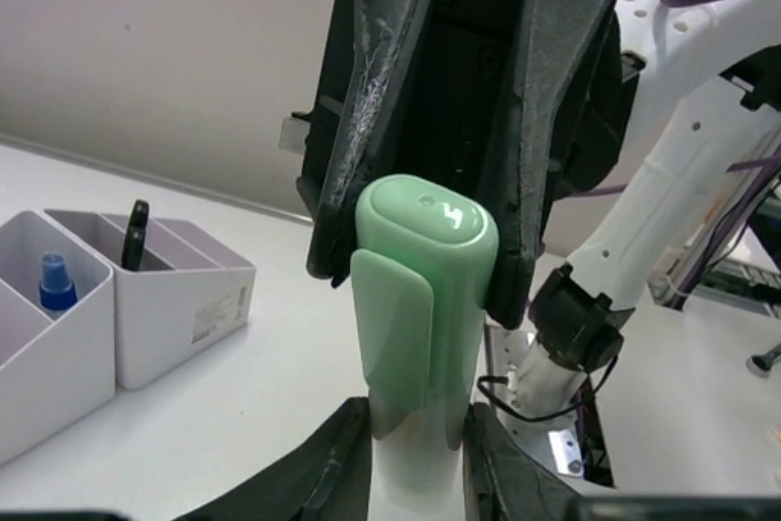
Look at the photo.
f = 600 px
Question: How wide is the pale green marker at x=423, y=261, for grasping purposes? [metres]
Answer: Maybe 0.023 metres.

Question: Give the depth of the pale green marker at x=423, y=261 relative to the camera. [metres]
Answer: Close to 0.091 metres.

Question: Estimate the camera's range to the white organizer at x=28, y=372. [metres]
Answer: About 0.393 metres from the camera.

